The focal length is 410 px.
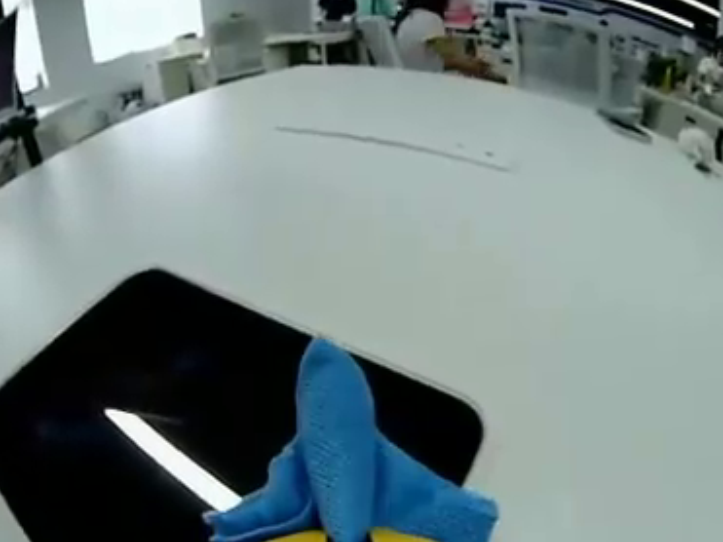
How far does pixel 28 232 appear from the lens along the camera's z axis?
330 mm

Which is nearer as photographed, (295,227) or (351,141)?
(295,227)

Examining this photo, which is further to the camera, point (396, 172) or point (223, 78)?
point (223, 78)

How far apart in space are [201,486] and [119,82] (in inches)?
212.14

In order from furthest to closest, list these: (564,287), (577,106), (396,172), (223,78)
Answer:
(223,78), (577,106), (396,172), (564,287)

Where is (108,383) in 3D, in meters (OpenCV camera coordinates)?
(-0.122, 0.050, 0.166)

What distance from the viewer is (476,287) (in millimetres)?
230

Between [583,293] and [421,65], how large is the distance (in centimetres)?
202.9

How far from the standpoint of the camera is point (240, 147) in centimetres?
45.6

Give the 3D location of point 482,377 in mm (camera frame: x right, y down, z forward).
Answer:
(55, 46, 176)

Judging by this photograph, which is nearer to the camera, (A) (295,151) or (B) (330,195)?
(B) (330,195)

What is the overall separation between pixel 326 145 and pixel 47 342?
0.340 meters

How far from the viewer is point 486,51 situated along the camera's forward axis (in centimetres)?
229.0

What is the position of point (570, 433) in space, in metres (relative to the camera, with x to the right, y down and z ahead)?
(0.091, 0.065, 0.150)

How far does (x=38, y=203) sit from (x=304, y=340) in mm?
454

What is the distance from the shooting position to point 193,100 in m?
0.800

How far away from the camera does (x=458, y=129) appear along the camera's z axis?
50.7 centimetres

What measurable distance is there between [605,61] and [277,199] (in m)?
1.528

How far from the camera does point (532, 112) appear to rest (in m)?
0.666

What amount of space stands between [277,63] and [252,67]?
0.845ft

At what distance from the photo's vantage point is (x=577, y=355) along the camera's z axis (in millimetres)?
187

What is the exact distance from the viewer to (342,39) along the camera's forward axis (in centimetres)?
356.2

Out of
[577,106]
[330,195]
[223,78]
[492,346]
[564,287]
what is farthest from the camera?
[223,78]
